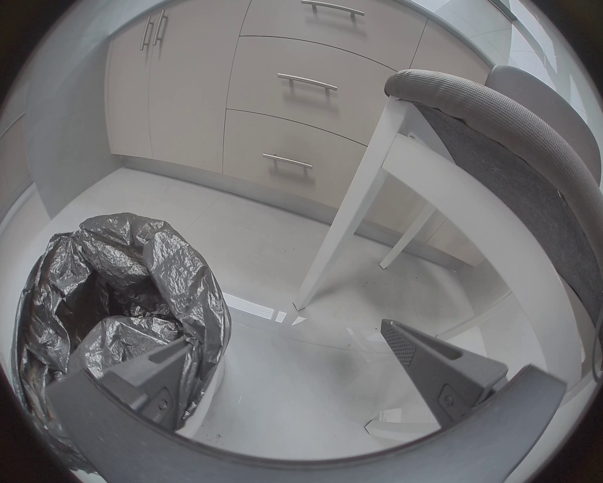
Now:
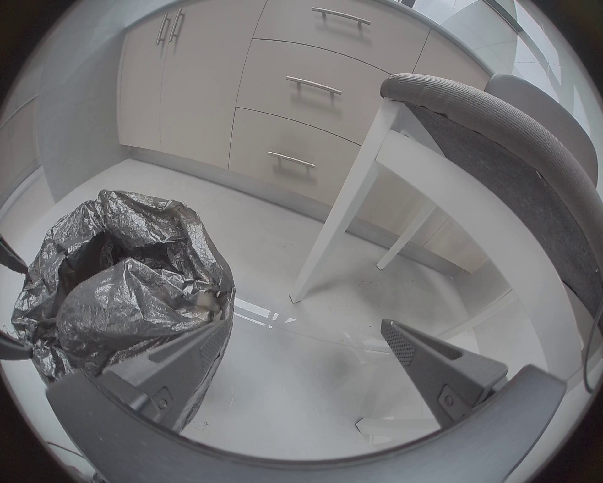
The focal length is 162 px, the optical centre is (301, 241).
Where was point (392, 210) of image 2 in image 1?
[393, 208]
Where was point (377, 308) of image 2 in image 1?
[382, 308]
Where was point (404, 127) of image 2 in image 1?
[412, 129]
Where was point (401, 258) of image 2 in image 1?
[404, 255]
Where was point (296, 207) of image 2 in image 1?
[296, 209]
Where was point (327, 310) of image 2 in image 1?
[332, 315]
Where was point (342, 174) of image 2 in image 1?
[342, 174]
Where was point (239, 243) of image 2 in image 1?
[239, 250]
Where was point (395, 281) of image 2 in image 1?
[399, 280]
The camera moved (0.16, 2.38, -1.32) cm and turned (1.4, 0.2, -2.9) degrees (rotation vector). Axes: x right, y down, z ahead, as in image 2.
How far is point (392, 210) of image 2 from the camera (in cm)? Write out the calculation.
In image 1: (393, 208)
Lens distortion: too large to triangulate
Depth ≈ 52.8 cm
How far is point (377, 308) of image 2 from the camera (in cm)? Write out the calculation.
In image 1: (382, 308)
Lens distortion: too large to triangulate
Depth ≈ 45.0 cm
